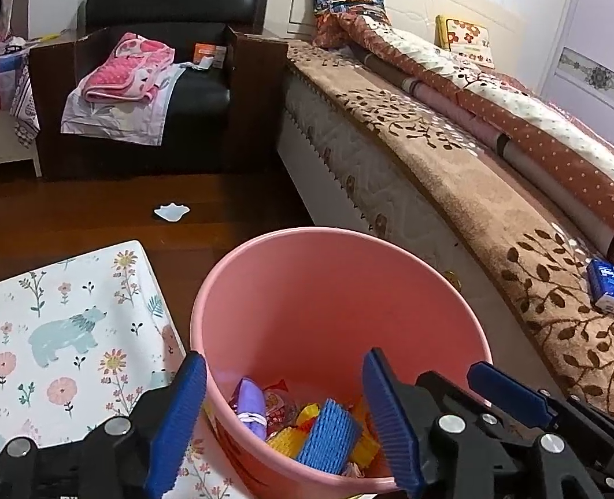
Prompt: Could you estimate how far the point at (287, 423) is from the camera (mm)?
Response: 364

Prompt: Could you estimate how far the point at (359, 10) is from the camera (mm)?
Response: 1401

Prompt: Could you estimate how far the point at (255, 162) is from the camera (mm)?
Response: 1344

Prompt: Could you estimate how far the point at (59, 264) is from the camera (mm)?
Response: 250

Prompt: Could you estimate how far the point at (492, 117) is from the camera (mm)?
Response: 691

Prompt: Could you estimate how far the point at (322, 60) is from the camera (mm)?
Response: 1151

